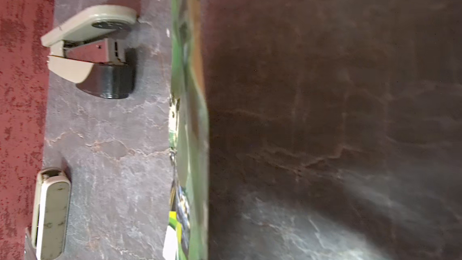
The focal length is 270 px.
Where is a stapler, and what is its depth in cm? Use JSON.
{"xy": [87, 58], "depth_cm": 23.4}
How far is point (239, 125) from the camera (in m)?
0.147
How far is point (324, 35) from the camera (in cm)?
11.3
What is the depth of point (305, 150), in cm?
12.1
